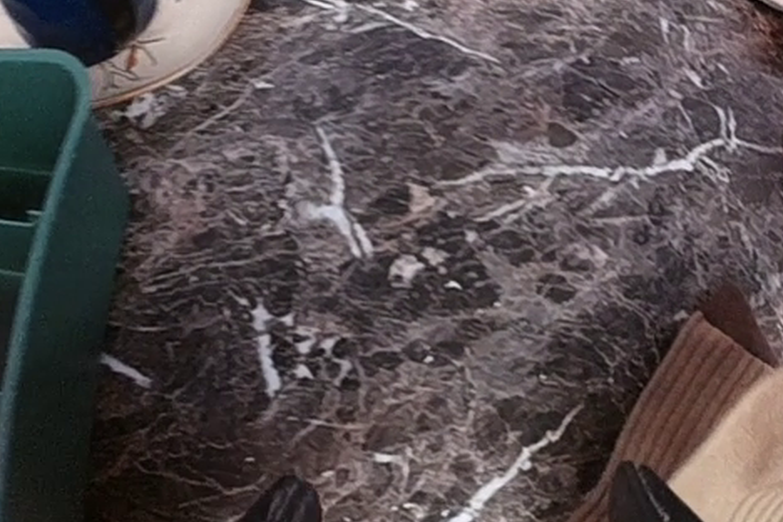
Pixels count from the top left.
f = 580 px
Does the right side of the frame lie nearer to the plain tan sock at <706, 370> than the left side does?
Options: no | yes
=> yes
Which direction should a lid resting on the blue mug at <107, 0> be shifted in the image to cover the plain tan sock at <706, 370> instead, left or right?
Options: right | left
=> right
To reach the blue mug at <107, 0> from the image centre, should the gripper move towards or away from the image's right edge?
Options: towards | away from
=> away from
